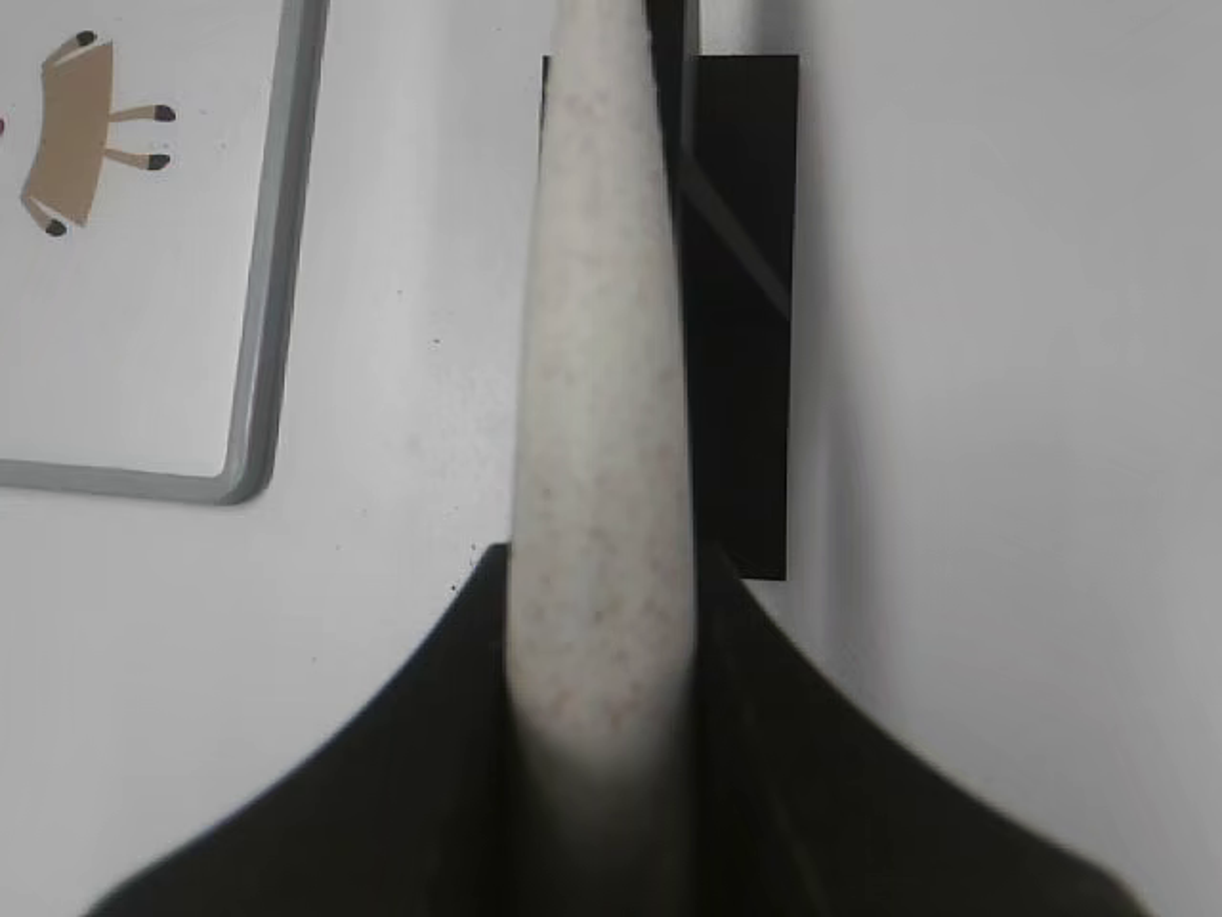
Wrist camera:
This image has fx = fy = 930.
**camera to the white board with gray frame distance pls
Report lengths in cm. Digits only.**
30.0

